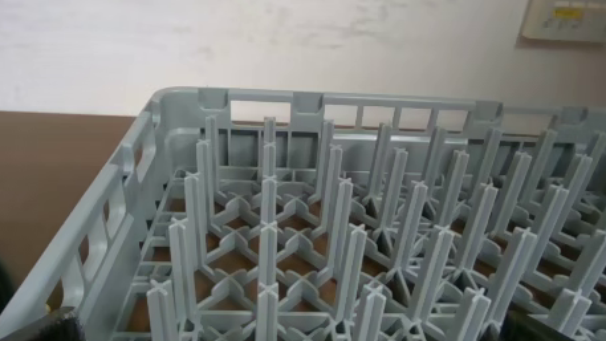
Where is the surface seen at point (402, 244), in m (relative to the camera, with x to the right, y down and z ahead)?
(0.077, 0.058, 0.337)

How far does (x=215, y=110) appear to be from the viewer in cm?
43.9

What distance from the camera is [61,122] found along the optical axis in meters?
0.578

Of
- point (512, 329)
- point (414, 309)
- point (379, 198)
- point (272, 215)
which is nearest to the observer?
point (512, 329)

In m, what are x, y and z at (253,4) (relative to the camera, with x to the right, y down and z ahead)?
(-0.063, -0.211, 0.546)

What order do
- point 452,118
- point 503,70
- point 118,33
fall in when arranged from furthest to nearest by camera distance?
point 503,70 → point 118,33 → point 452,118

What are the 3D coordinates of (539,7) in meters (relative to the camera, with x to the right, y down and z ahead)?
(0.310, -0.214, 0.572)

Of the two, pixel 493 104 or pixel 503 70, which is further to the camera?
pixel 503 70

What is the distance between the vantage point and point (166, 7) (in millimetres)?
539

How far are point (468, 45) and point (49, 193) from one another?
545mm

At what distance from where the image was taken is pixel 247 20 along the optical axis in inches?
21.80

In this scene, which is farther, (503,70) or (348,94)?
(503,70)

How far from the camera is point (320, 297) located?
317mm

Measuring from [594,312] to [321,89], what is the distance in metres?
0.404

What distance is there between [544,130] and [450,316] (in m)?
0.238

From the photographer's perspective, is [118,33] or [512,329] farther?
[118,33]

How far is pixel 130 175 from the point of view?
311mm

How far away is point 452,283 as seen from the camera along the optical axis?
33.5 centimetres

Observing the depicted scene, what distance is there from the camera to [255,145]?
45.7 centimetres

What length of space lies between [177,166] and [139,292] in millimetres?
163

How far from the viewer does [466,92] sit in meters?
0.624

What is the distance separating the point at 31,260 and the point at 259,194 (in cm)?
20.3

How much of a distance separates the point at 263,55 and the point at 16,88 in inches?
13.52
